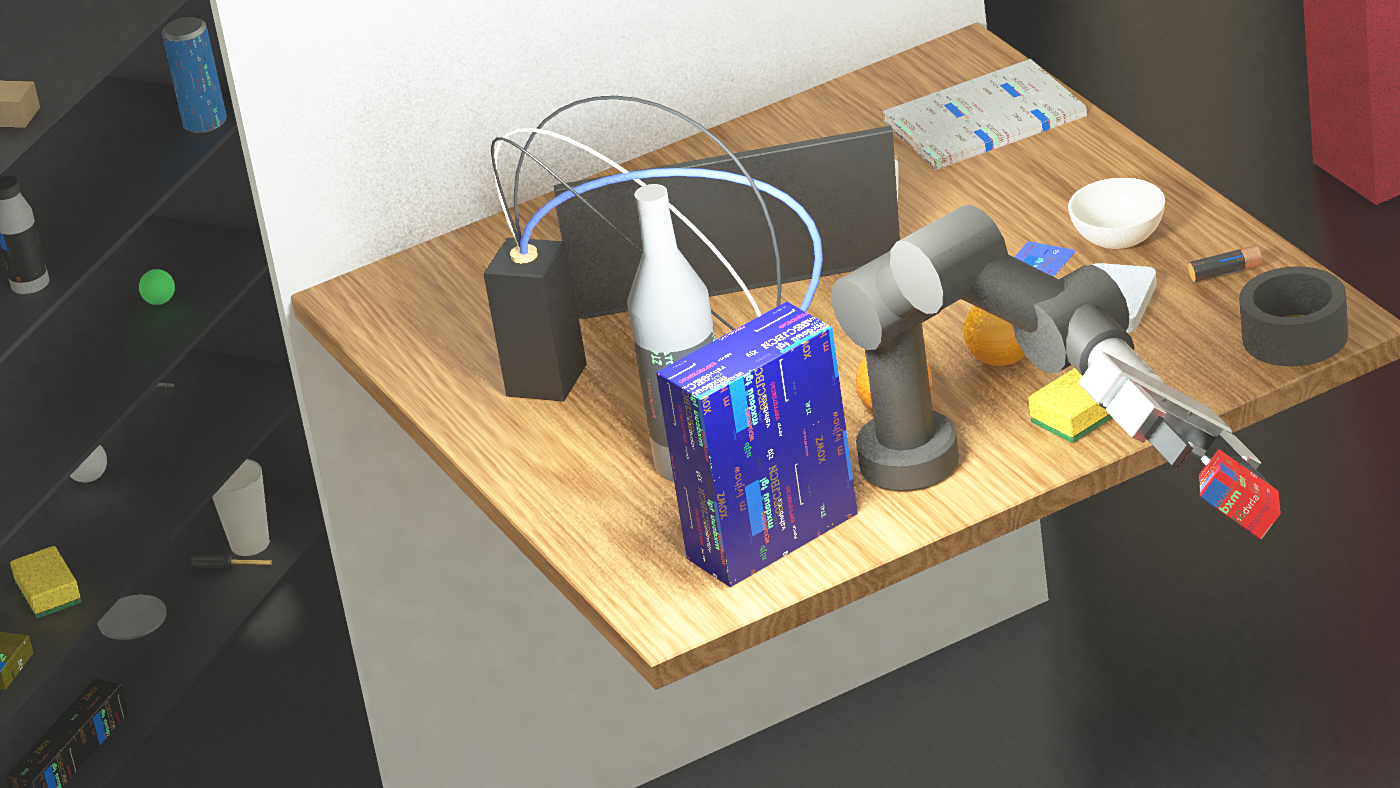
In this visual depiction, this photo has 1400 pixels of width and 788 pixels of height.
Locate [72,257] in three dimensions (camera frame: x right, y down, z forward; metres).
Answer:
(-0.720, -0.157, 5.018)

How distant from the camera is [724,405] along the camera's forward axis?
3.90 m

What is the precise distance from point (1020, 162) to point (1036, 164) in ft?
0.06

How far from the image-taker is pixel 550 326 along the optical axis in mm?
4230

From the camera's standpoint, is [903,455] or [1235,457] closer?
[1235,457]

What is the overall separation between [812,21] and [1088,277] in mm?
855

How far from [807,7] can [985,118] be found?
23.5 centimetres

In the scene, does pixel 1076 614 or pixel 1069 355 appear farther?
pixel 1076 614

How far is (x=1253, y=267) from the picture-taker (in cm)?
431.9

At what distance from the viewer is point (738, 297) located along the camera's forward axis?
4.40 m

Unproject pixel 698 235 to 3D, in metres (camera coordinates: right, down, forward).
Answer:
(-0.001, -0.157, 4.320)

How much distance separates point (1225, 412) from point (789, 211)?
49.1 centimetres

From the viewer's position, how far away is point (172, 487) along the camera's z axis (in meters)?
5.32

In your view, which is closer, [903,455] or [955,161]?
[903,455]

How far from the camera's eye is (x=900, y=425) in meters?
4.06

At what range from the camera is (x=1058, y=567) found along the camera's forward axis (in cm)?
529.5

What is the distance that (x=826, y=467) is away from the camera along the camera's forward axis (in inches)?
157.89

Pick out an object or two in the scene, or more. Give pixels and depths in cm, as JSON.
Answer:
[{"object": "laptop", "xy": [736, 220], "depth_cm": 431.0}]
